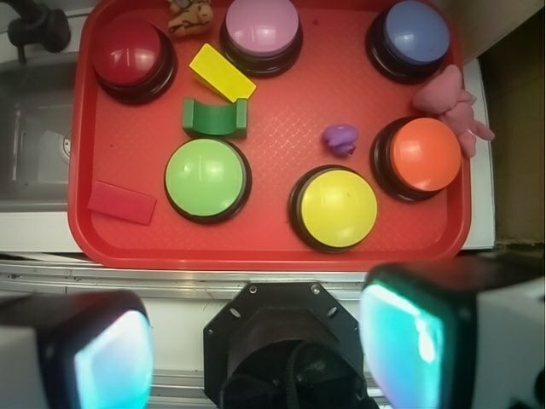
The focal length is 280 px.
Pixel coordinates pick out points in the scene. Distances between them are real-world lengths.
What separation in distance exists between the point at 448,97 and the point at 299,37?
0.152 meters

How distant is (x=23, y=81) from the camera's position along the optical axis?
0.959 feet

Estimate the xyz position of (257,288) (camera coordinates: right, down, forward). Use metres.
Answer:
(-0.002, 0.075, 0.265)

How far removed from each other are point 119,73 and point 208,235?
176mm

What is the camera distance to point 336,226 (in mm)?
249

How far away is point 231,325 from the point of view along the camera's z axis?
0.850 ft

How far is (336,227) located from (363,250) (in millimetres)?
54

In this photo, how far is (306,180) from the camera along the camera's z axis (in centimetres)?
26.4

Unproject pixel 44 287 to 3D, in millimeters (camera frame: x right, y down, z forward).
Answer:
(-227, 84, 281)

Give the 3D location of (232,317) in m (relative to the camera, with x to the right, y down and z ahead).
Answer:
(-0.025, 0.101, 0.260)

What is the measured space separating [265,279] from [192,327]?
0.089m

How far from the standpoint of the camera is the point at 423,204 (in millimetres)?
283

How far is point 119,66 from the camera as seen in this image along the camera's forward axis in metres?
0.254

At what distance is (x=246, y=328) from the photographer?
0.245 metres

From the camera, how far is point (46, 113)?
0.290m

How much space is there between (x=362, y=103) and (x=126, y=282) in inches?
11.89

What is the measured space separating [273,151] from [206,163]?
0.238 ft

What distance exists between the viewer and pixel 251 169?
10.98 inches
